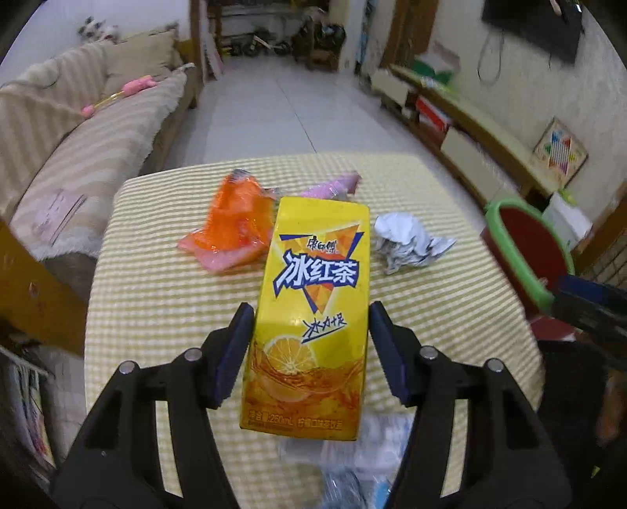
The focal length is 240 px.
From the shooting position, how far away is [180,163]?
104.0 centimetres

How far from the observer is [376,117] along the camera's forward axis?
159.1cm

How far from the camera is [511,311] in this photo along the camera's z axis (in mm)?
229

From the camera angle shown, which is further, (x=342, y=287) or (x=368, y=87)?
(x=368, y=87)

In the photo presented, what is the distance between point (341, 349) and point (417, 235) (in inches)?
6.61

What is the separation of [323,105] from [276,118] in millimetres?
459

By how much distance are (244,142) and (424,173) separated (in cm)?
107.0

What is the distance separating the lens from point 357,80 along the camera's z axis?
7.478 feet

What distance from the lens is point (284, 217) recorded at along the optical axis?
13.4 centimetres

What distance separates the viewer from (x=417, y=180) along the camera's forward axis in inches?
14.34

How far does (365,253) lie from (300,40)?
3491 millimetres

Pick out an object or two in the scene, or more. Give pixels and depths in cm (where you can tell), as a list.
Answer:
- pink toy [118, 93]
- tabletop [165, 297]: 20.1 cm
- striped beige sofa [78, 156]
- yellow iced-tea carton [314, 313]: 10.9 cm
- orange plastic wrapper [231, 226]: 22.1 cm
- low wooden cabinet [470, 129]: 97.2 cm

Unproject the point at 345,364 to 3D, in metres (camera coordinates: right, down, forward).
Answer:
(0.015, 0.053, 0.097)

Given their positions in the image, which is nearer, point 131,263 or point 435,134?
point 131,263

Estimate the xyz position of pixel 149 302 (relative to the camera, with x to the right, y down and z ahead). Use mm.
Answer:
(-161, 57, 194)

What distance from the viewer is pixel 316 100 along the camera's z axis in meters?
1.70

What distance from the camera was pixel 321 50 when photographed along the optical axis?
2144mm

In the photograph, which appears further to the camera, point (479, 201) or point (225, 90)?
point (225, 90)
